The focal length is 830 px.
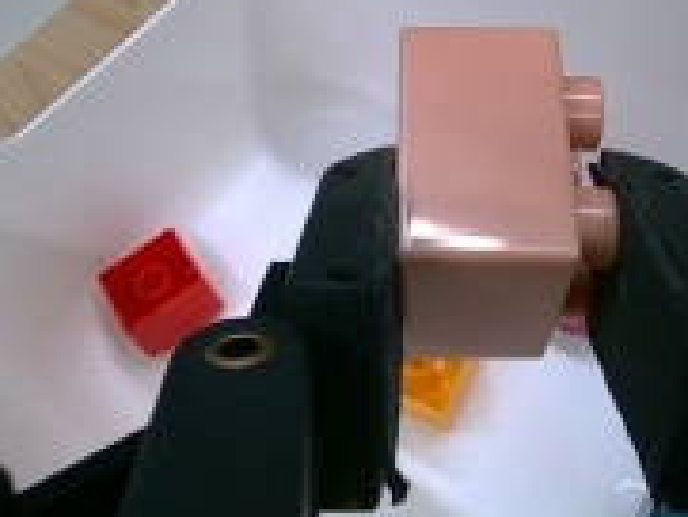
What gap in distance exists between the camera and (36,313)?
0.940 feet

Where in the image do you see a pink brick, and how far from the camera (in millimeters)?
(488, 188), 91 millimeters

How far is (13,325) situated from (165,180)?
74 mm

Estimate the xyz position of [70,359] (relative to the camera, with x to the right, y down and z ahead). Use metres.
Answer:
(-0.093, 0.034, 0.298)

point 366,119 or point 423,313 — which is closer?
point 423,313

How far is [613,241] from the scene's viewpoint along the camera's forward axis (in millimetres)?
92

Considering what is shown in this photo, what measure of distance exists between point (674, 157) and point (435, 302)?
0.586 feet

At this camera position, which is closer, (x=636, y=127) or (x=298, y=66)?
(x=636, y=127)

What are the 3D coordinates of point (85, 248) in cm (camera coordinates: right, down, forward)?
(-9.0, -0.4, 30.3)

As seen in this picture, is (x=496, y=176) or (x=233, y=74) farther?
(x=233, y=74)

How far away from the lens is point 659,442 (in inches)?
3.16

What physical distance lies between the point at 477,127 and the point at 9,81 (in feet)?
1.169

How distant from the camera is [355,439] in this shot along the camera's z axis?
0.081 m

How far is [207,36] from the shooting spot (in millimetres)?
294

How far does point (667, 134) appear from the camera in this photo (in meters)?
0.239

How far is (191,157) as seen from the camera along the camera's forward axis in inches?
12.59

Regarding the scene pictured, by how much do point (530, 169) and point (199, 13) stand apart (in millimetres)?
219

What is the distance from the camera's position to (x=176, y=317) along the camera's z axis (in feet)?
0.964
